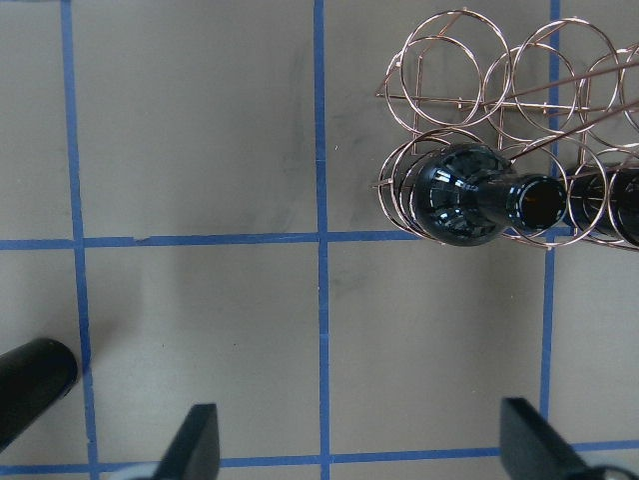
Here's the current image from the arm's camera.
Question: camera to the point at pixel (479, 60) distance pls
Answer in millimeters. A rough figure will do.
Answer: 462 mm.

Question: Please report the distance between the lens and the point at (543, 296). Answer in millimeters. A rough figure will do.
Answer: 487 mm.

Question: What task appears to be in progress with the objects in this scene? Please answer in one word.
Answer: Racking

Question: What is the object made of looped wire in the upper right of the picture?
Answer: It is a wire rack with circular holders.

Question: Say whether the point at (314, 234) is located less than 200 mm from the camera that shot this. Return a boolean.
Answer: False

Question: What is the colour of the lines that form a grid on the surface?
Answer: The grid lines are blue.

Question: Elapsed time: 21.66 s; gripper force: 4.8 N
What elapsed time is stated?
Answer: The stated elapsed time is 21.66 s.

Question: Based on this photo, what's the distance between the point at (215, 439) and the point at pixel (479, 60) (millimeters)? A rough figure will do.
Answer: 442 mm.

